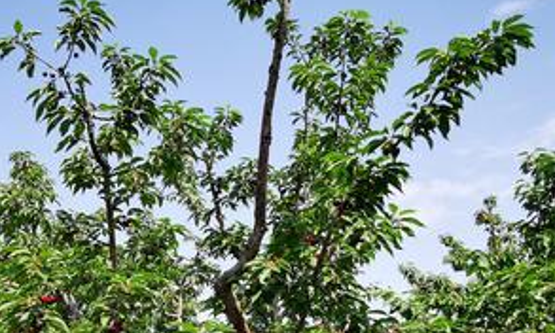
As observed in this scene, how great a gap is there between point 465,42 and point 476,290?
303 cm

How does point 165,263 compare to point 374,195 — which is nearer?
point 374,195

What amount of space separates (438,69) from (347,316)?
7.99 ft

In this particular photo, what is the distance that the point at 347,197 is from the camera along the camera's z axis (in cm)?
557

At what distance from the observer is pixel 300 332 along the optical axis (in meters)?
6.20

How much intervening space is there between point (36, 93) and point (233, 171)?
3385 millimetres

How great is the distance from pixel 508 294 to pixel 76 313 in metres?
4.91

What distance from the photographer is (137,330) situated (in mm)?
6593

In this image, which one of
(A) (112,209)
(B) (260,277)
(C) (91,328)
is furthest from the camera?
(A) (112,209)

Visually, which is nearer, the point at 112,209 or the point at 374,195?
the point at 374,195

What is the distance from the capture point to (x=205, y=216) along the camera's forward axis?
9.94m

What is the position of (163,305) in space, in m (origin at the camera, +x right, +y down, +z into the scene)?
(-1.54, 1.87, 7.85)

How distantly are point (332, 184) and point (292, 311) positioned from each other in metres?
1.26

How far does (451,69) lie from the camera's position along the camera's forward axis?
5.38 meters

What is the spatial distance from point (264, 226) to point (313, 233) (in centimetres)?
47

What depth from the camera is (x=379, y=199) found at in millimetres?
5680

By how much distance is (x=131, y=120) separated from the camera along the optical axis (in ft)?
23.6

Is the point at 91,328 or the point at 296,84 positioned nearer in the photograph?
the point at 91,328

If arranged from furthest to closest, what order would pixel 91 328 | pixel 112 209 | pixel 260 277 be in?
pixel 112 209, pixel 91 328, pixel 260 277

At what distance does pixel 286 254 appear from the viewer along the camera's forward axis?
5570 mm

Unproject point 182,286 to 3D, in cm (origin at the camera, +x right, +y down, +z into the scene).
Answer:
(-159, 199, 971)

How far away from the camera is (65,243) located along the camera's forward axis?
28.3 feet

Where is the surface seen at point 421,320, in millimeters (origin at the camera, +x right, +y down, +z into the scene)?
(1580, 1740, 6827)
